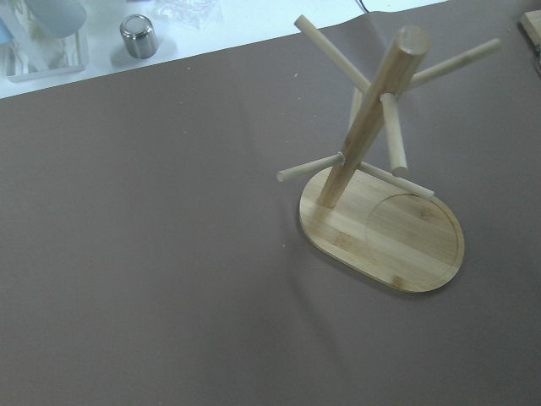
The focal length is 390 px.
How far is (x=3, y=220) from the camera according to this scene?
1.603 feet

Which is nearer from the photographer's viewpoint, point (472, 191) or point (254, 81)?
point (472, 191)

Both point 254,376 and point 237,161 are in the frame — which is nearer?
point 254,376

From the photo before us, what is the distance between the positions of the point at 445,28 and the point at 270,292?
51.7 centimetres

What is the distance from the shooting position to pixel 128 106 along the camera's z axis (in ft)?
1.83

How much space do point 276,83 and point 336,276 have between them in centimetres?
29.7

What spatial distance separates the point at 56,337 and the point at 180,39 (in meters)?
0.55

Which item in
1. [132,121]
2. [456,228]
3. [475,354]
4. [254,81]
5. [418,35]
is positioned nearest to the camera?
[418,35]

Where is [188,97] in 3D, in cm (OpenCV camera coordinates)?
(-11.9, -15.6, 56.9)

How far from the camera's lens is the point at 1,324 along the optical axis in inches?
17.49

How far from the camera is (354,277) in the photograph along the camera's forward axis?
1.599 ft

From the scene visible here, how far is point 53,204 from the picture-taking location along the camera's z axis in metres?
0.50

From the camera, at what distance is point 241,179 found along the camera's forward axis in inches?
20.75

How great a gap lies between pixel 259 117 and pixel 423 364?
0.38m

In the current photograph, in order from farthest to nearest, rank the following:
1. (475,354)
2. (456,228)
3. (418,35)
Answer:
1. (456,228)
2. (475,354)
3. (418,35)

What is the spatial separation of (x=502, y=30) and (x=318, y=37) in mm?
508

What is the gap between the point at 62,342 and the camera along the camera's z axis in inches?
17.36

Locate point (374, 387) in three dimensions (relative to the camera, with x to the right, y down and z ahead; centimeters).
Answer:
(11.7, 20.6, 44.3)

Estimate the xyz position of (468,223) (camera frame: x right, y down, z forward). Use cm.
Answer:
(26.3, 2.4, 52.2)

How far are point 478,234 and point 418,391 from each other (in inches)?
8.46

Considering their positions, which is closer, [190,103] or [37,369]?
[37,369]

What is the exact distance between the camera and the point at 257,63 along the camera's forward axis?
59.7 cm

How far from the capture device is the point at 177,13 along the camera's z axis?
0.76 meters
